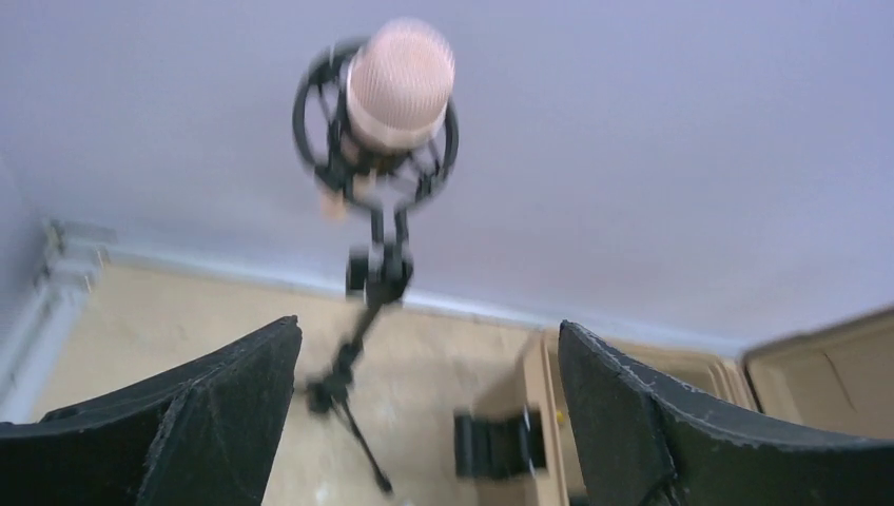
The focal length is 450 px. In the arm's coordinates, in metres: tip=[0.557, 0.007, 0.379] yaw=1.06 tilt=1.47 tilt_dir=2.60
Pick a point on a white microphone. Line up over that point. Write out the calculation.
White microphone: at (402, 69)
Spot straight below the gripper: (307, 491)
Error right in the image ≈ -0.022 m, after correcting for the viewing angle (in raw pixels, the point is right of the landing spot)
Error up in the image ≈ 0.111 m
Image right, in the arm's axes = (cos(yaw), sin(yaw)) = (cos(1.06), sin(1.06)) = (0.489, 0.872)
Image up, in the arm's axes = (-sin(yaw), cos(yaw)) = (-0.872, 0.489)
Move = error right * image right + error up * image up = -0.022 * (0.489, 0.872) + 0.111 * (-0.872, 0.489) = (-0.108, 0.035) m
Target = tip + move = (0.557, 0.007) + (-0.108, 0.035) = (0.449, 0.042) m
Length of the move = sqrt((-0.108)^2 + 0.035^2) = 0.114 m
Lined up already (within 0.02 m)? 0.114 >= 0.02, so no
